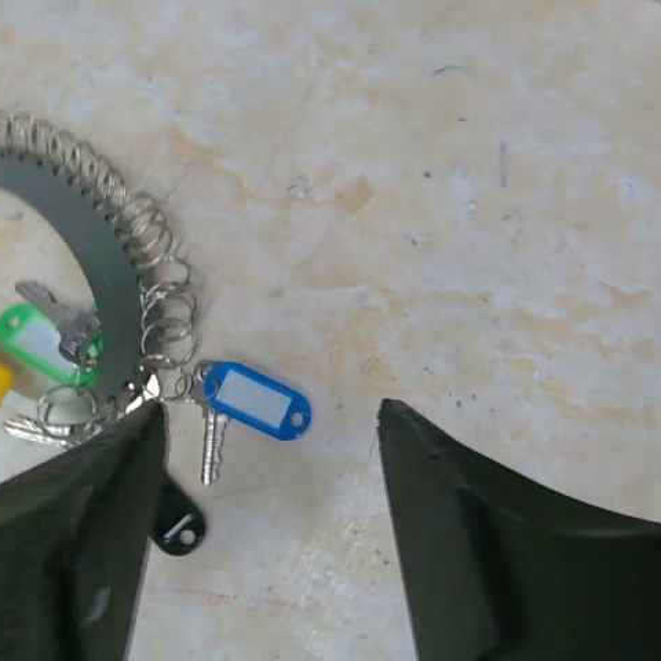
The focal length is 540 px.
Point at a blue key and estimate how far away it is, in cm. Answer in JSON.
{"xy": [252, 398], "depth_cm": 23.4}
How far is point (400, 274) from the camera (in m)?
0.25
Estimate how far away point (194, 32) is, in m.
0.26
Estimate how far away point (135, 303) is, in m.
0.23
